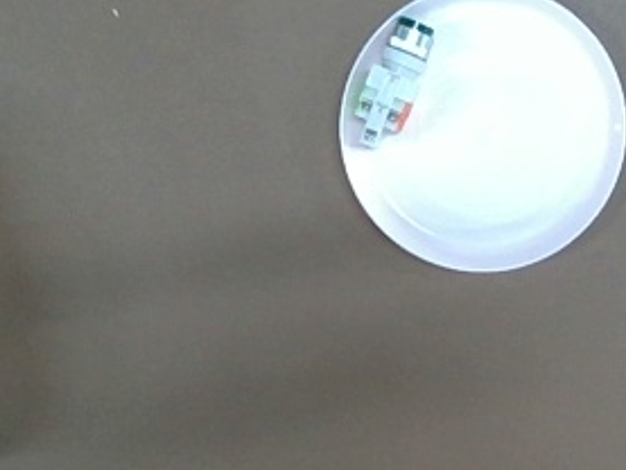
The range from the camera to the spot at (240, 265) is 24.2 inches.
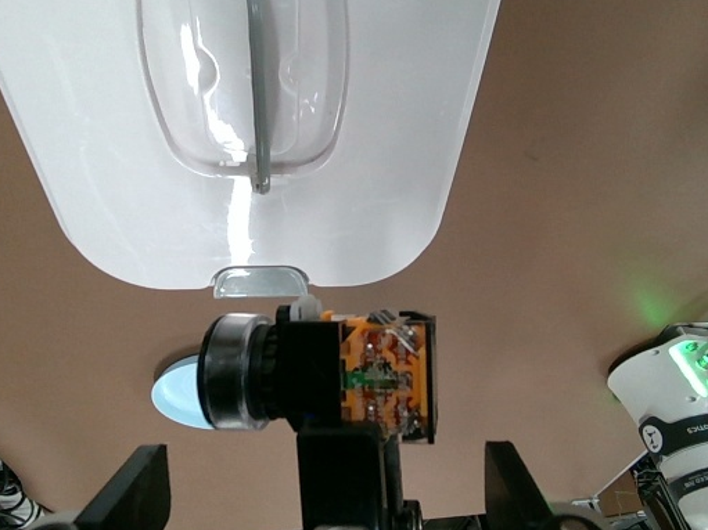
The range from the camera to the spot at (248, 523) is 45.8 inches.
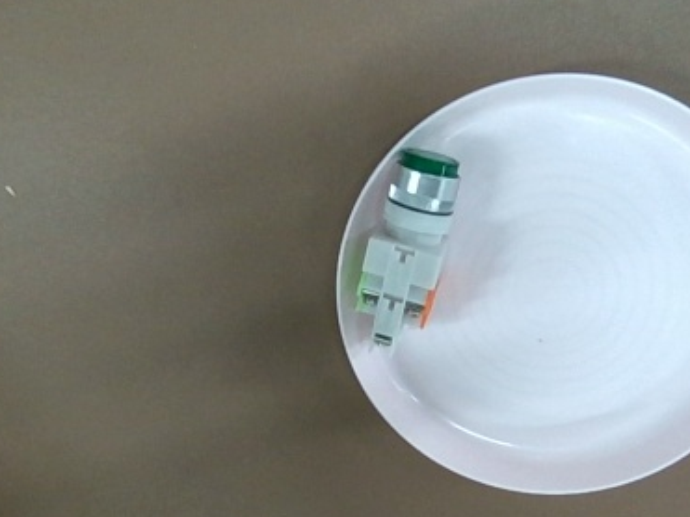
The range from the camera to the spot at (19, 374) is 15.0 inches.
